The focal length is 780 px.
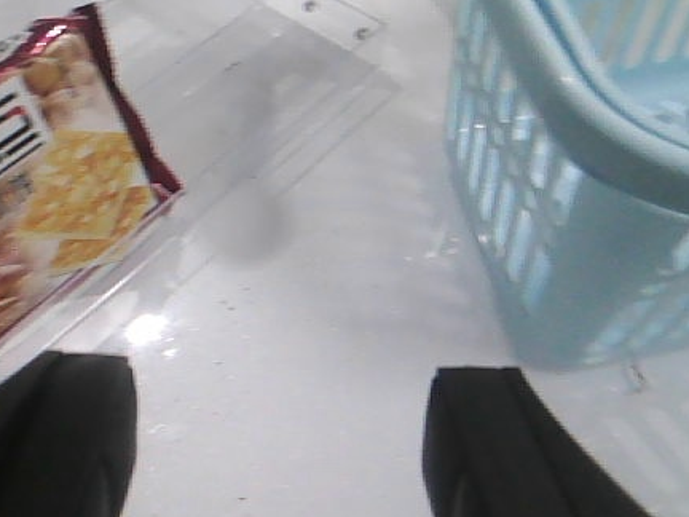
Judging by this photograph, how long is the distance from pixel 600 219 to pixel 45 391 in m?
0.230

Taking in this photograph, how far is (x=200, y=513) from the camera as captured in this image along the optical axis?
13.71 inches

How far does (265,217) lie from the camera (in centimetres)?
44.2

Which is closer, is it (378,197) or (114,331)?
(114,331)

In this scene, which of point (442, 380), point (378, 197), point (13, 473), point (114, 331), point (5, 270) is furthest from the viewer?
point (378, 197)

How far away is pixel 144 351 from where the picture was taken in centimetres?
39.2

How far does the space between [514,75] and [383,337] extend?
6.86 inches

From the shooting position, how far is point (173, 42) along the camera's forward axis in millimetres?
522

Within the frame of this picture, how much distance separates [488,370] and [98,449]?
0.054 metres

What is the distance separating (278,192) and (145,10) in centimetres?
19.3

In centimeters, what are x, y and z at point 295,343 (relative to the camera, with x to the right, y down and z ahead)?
(-2.5, 4.3, 39.7)

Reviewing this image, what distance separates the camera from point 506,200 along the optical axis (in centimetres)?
37.1

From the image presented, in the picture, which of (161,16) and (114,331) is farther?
(161,16)

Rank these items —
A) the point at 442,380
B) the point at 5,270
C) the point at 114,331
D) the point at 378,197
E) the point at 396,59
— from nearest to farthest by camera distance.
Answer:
1. the point at 442,380
2. the point at 5,270
3. the point at 114,331
4. the point at 378,197
5. the point at 396,59

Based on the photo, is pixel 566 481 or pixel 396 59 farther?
pixel 396 59

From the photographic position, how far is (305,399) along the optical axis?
0.381 m

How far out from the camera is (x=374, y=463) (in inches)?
14.36

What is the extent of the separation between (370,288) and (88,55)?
183 millimetres

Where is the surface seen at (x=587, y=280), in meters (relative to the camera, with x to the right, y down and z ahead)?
(0.096, 0.008, 0.319)

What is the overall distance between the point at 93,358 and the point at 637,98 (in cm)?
44.8

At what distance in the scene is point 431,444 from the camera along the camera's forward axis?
114 mm

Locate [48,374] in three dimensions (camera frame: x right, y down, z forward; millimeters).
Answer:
(-41, 16, 106)

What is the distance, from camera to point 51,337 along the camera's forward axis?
390 mm
